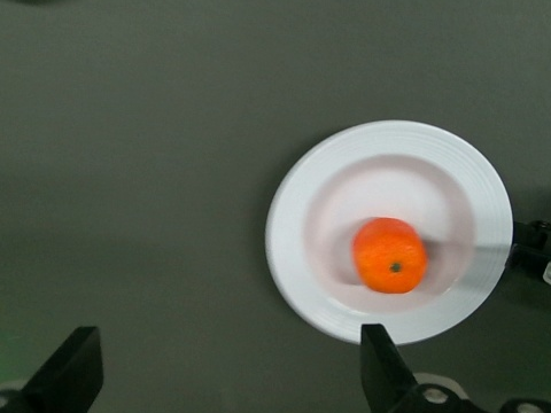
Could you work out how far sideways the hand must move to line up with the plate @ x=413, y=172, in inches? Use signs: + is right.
5.8

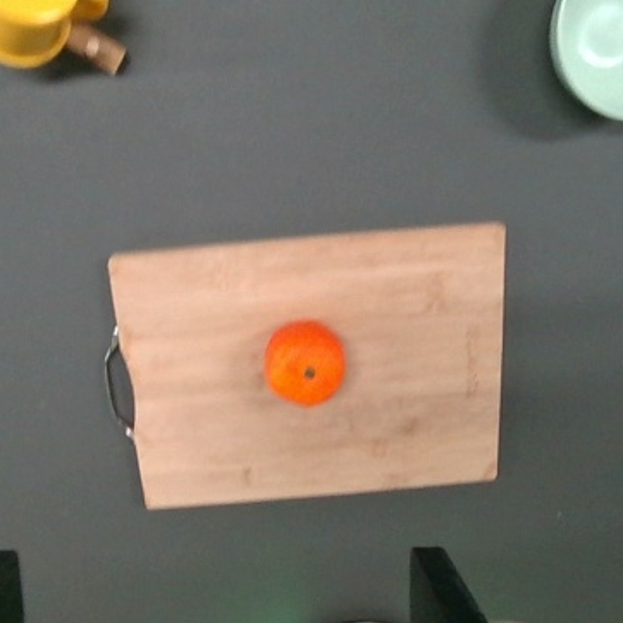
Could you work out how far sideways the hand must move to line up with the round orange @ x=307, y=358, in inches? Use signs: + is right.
1.8

